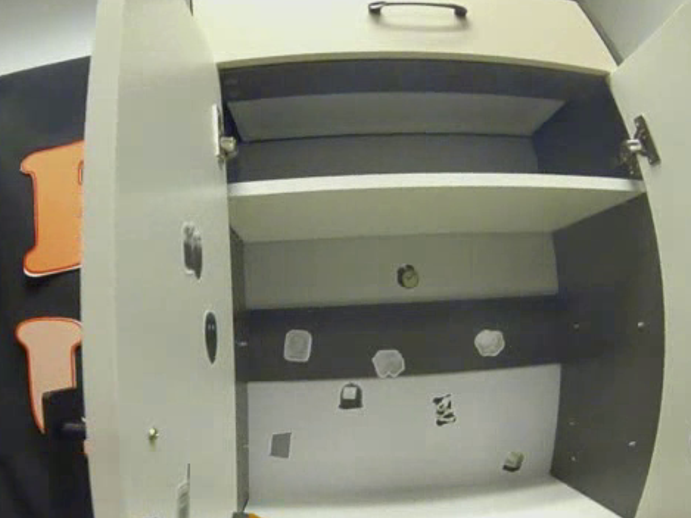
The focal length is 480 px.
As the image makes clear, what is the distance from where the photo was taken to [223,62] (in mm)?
461

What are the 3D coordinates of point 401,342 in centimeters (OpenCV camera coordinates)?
(8.8, 13.7, 69.5)

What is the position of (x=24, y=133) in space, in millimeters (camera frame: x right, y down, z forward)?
(-684, -348, 840)

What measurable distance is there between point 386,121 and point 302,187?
29.7 centimetres

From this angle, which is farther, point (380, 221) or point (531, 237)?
point (531, 237)

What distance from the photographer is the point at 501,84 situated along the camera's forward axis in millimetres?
547

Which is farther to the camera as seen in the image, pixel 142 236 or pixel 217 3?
pixel 217 3

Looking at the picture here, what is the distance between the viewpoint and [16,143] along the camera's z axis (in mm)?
828

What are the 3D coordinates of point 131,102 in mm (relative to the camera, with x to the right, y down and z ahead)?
(-95, -88, 196)

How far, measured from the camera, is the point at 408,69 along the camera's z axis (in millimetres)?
513

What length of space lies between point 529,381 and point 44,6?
2614 mm

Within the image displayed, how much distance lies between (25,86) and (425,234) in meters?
0.988

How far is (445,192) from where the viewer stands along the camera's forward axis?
18.14 inches

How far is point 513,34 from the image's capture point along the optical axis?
501 mm

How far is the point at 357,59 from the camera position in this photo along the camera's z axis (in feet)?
1.595

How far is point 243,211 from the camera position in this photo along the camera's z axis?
484 mm

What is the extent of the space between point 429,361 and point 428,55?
0.474 meters

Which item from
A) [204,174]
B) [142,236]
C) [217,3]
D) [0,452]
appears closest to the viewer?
[142,236]

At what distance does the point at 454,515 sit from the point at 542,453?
214 millimetres

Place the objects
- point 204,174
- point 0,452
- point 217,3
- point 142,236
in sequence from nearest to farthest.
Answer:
point 142,236 → point 204,174 → point 217,3 → point 0,452

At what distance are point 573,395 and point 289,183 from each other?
55.9 cm

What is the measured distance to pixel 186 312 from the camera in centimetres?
25.3

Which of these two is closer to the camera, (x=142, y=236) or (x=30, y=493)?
(x=142, y=236)
